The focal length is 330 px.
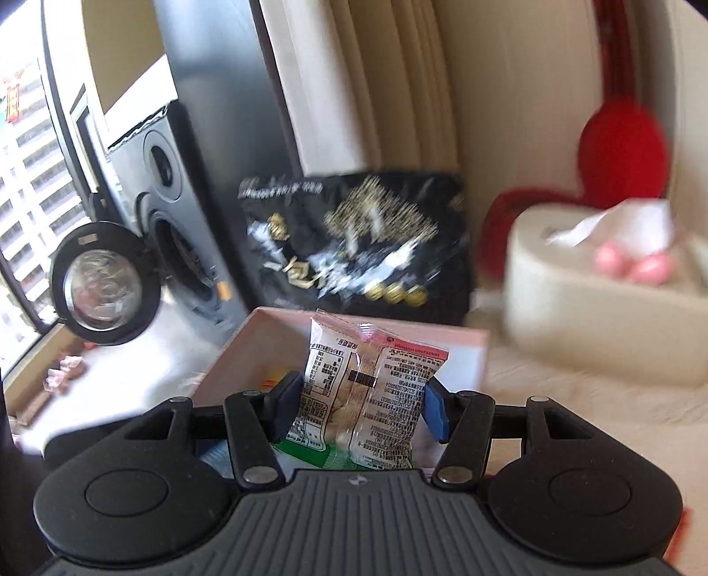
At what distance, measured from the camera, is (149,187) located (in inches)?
28.61

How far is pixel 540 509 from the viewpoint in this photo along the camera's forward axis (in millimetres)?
43

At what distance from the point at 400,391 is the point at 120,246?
119.1 cm

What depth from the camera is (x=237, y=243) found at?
2.345 ft

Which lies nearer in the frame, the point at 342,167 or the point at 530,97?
the point at 342,167

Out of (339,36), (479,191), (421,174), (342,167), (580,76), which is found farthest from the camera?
(479,191)

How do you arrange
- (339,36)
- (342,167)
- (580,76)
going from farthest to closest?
1. (580,76)
2. (342,167)
3. (339,36)

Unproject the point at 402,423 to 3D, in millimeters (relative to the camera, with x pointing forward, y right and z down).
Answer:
(117, 17, 46)

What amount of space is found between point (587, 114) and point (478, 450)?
25.50 inches

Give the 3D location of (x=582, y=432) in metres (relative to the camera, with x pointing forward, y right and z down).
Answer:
(0.066, 0.059, 0.035)

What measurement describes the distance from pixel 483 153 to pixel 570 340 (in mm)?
470

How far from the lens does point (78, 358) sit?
1.278 m

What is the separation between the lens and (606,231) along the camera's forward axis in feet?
0.625

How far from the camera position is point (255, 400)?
0.317 ft

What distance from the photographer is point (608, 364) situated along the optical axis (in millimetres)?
207

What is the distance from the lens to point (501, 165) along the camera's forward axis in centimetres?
55.4

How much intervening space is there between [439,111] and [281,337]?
435 millimetres

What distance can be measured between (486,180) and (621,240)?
0.458 m

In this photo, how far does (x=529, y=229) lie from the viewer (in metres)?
0.244

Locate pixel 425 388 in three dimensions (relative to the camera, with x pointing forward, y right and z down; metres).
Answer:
(0.116, 0.025, 0.032)

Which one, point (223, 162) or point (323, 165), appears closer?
point (323, 165)

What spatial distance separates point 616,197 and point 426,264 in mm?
395
